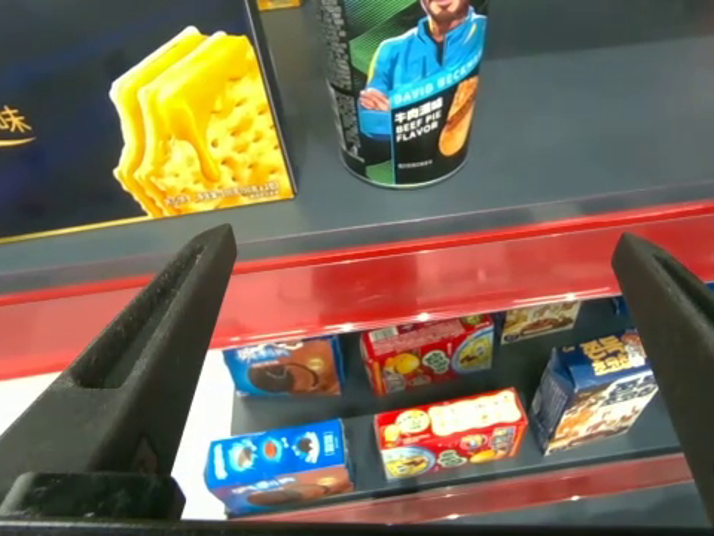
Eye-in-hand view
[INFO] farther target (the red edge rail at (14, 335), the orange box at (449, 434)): orange box
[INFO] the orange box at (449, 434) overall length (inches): 5.7
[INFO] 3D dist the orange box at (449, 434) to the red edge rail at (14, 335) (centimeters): 35.9
